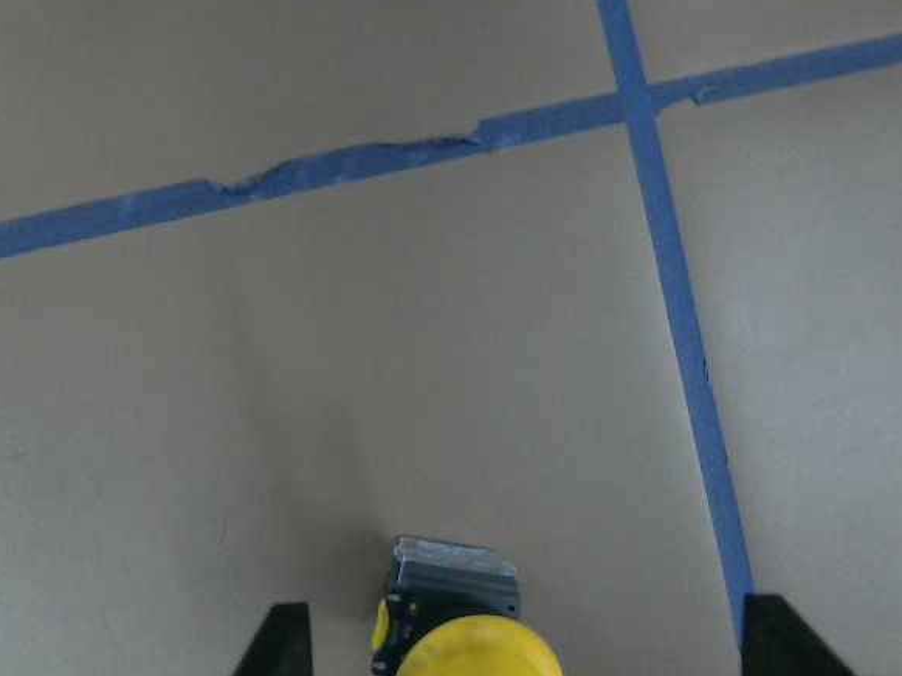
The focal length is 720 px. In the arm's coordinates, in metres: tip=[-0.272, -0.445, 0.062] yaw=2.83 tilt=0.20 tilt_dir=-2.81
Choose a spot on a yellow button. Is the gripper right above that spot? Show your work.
Yellow button: pixel (473, 670)
Going straight down, the gripper lands at: (521, 617)
Offset right in the image ≈ -0.013 m
Offset up in the image ≈ -0.006 m
Image right, in the arm's axes = (cos(yaw), sin(yaw)) = (cos(2.83), sin(2.83)) = (-0.952, 0.307)
Image up, in the arm's axes = (-sin(yaw), cos(yaw)) = (-0.307, -0.952)
Move = offset right * image right + offset up * image up = -0.013 * (-0.952, 0.307) + (-0.006) * (-0.307, -0.952) = (0.014, 0.002) m
New position = tip + move = (-0.272, -0.445) + (0.014, 0.002) = (-0.258, -0.443) m
Length of the move = sqrt(0.014^2 + 0.002^2) = 0.014 m
Lined up (within 0.02 m)? 0.014 < 0.02, so yes
